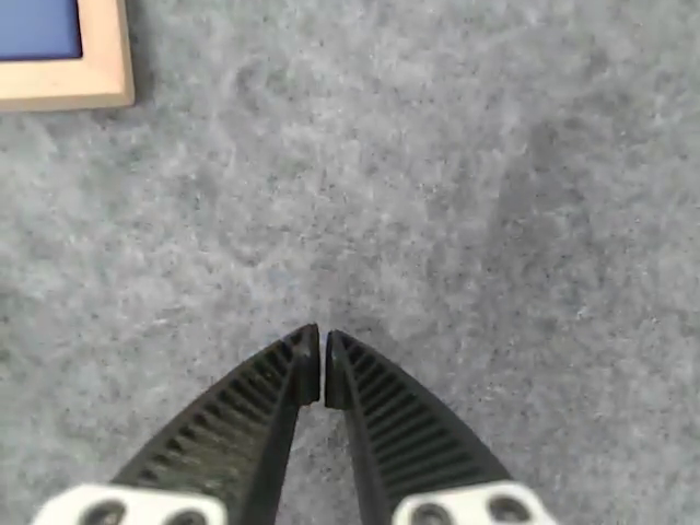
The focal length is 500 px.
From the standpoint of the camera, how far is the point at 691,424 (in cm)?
15.2

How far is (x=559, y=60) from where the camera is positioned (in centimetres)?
15.6

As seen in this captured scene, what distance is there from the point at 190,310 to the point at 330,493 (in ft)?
0.201

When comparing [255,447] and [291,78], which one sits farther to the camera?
[291,78]

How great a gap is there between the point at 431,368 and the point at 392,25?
0.334ft

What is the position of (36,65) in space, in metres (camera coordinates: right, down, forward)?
(-0.076, -0.047, 0.123)

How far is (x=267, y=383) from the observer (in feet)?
0.344

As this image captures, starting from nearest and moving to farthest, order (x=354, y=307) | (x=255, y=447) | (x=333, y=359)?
(x=255, y=447)
(x=333, y=359)
(x=354, y=307)

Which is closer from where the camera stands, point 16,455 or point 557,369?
point 16,455

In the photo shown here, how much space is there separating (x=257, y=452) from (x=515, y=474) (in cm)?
9.0

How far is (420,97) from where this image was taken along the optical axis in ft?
0.488

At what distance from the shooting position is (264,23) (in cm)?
14.4

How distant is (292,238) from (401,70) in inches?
2.38

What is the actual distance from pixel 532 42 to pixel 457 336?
9.4 cm

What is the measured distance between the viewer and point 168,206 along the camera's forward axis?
13.5 cm

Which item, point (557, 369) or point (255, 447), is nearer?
point (255, 447)

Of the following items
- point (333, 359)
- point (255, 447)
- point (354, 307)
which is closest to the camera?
point (255, 447)

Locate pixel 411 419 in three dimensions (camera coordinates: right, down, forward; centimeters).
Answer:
(1.3, 3.1, 9.5)

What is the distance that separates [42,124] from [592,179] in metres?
0.158

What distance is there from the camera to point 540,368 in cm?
14.6

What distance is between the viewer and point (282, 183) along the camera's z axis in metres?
0.140

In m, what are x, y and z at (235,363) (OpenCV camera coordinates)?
(-0.029, 0.029, 0.134)

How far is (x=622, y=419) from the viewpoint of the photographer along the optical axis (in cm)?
14.9
